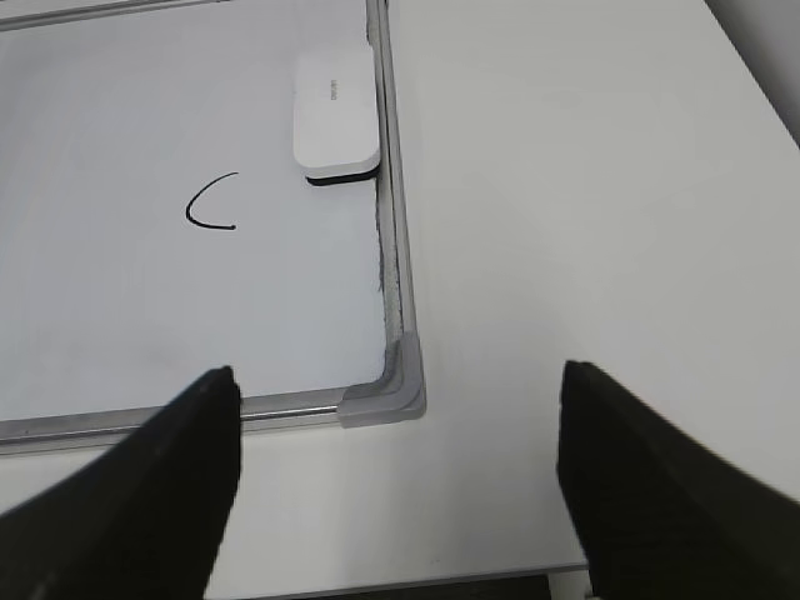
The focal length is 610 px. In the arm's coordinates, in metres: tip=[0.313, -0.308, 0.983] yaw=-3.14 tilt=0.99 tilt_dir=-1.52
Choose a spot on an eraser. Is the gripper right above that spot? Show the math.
Eraser: at (334, 114)
Where the gripper would land: (425, 556)
Offset right in the picture ≈ -0.054 m
Offset up in the picture ≈ 0.291 m
Picture right, in the arm's axes = (cos(yaw), sin(yaw)) = (cos(-3.14), sin(-3.14)) = (-1.000, -0.002)
Picture up, in the arm's axes = (-sin(yaw), cos(yaw)) = (0.002, -1.000)
Move = offset right × picture right + offset up × picture up = -0.054 × (-1.000, -0.002) + 0.291 × (0.002, -1.000) = (0.055, -0.291) m
Target = tip + move = (0.313, -0.308) + (0.055, -0.291) = (0.368, -0.599) m
Distance to move = √(0.055² + (-0.291)²) = 0.296 m
Lined up (within 0.02 m)? 0.296 ≥ 0.02, so no
